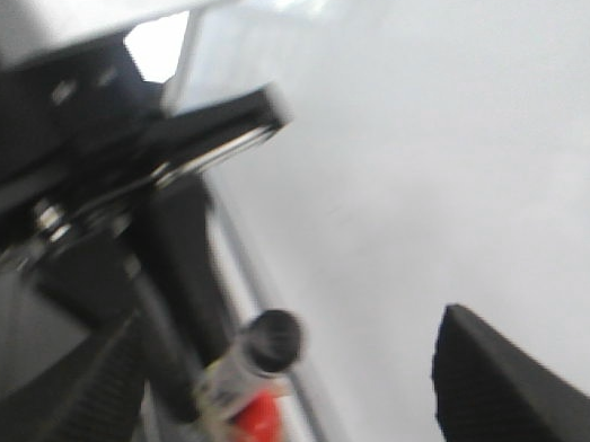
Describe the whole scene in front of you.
The view is blurry, with black mechanical parts filling the left side and a dark shape in the lower right corner. Behind them is a broad, pale, mostly empty surface. Near the bottom, a small pale object with a dark round end sits beside a patch of red.

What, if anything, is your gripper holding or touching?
It's too blurry to be sure, but a small pale object with a dark round end is right beside the black parts on the left.

Please tell me the depth of the point at 255,372 as seen from the camera. Reply in plain English.
That's 6.1 inches.

Roughly how far is the surface at 482,108 from the point at 255,372 in the actual scene? Reply in plain English.
8.4 inches or so.

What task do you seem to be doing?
Unclear, possibly handling a small object

